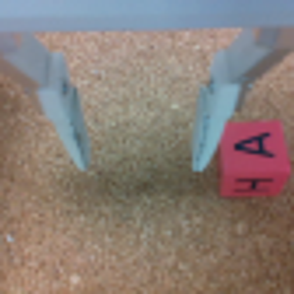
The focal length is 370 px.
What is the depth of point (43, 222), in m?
0.23
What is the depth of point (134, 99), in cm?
27.6
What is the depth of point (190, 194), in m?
0.23
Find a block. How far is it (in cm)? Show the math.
Pixel: (257, 162)
Endpoints: (255, 124), (255, 194)
Apparent size = 194 - 124 = 70 px
Actual size ~ 4.2 cm
Distance from the camera = focal length * actual size / apparent size = 370 * 4.2 / 70 = 22.2 cm
